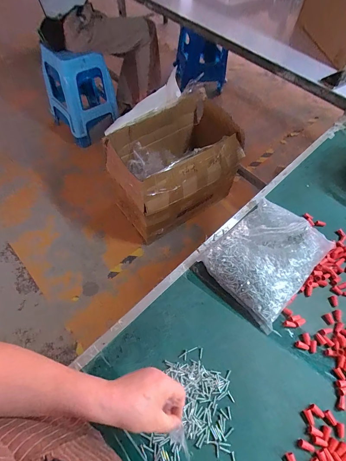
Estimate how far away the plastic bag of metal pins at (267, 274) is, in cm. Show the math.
Edges: (307, 221), (232, 296)
True size ≈ 24.0 cm
Size in the image = √((307 − 232)² + (296 − 221)²) = 106 px
Focal length ≈ 260 px
Distance from the camera = focal length × true size / size in the image = 260 × 24.0 / 106 = 58.9 cm
